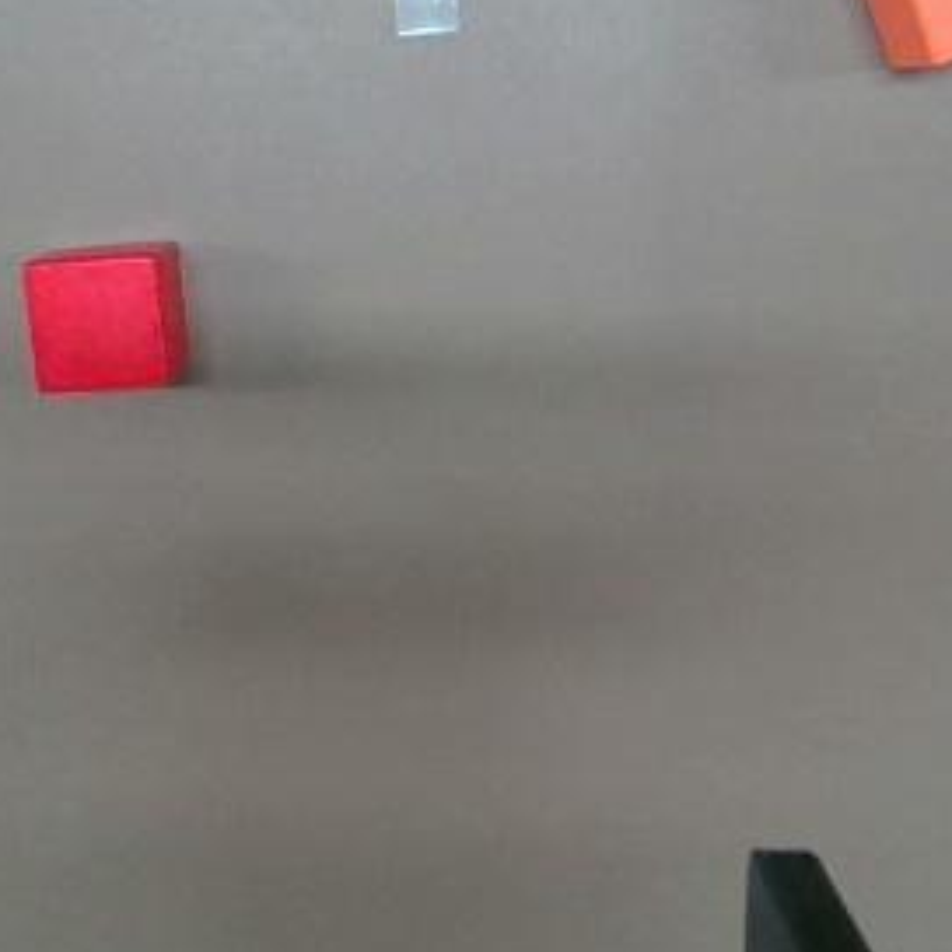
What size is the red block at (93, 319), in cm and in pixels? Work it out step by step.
Physical size ≈ 5.6 cm
Endpoints: (30, 326), (183, 311)
Size in the image = √((183 − 30)² + (326 − 311)²) = 154 px
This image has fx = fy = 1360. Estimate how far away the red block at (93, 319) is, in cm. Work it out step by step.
Distance = focal length × physical size / size in the image = 1360 × 5.6 / 154 = 49.5 cm
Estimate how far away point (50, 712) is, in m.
0.571
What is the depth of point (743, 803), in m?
0.584
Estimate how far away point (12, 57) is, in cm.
51.9
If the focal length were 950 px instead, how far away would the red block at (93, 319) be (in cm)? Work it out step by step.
Distance = focal length × physical size / size in the image = 950 × 5.6 / 154 = 34.5 cm
